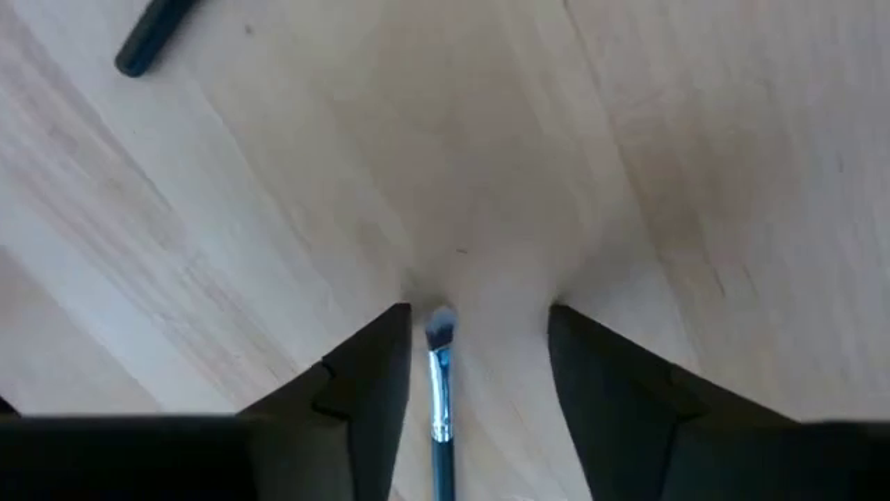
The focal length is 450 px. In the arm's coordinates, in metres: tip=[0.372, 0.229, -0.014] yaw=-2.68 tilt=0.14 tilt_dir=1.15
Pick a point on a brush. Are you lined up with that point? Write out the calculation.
Brush: at (441, 376)
Spot straight below the gripper: (486, 323)
Gap right in the image ≈ -0.010 m
Gap up in the image ≈ -0.012 m
Image right, in the arm's axes = (cos(yaw), sin(yaw)) = (cos(-2.68), sin(-2.68)) = (-0.895, -0.445)
Image up, in the arm's axes = (-sin(yaw), cos(yaw)) = (0.445, -0.895)
Move = gap right × image right + gap up × image up = -0.010 × (-0.895, -0.445) + (-0.012) × (0.445, -0.895) = (0.004, 0.015) m
New position = tip + move = (0.372, 0.229) + (0.004, 0.015) = (0.376, 0.244) m
Distance to move = √(0.004² + 0.015²) = 0.016 m
Lined up (within 0.02 m)? 0.016 < 0.02, so yes
